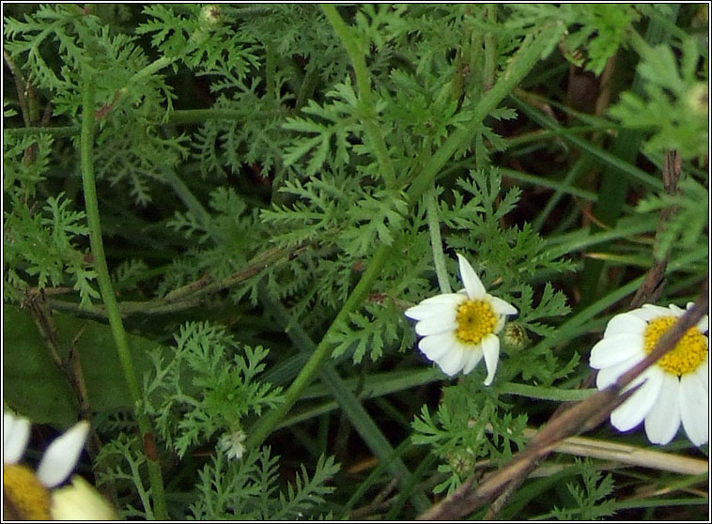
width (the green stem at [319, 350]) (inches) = 0.1
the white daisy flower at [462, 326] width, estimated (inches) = 0.9
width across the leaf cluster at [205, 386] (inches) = 1.1
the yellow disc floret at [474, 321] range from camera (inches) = 10.5
